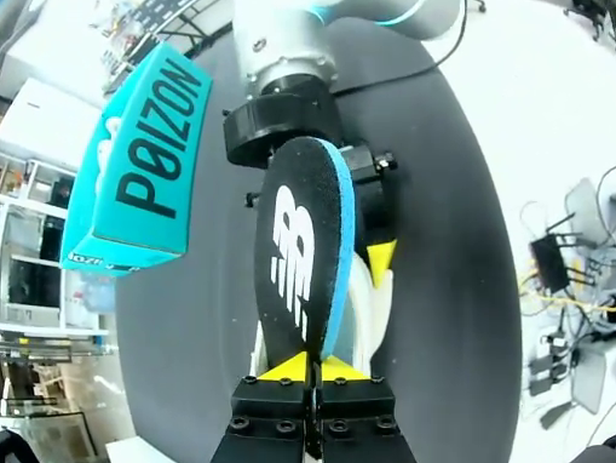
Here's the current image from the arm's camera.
Prompt: Find the real distance, not the image one, between the point at (514, 183) and the point at (159, 403).
Response: Straight line: 1284 millimetres.

Prompt: Need depth of the point at (159, 403) from the camera.
Response: The point at (159, 403) sits about 326 millimetres away.

Prompt: In the actual world, the point at (195, 394) is how far from the point at (203, 422)?
Response: My estimate is 46 millimetres.

Prompt: Between the point at (514, 183) and the point at (235, 366), which is at greater depth?
Response: It's the point at (514, 183).

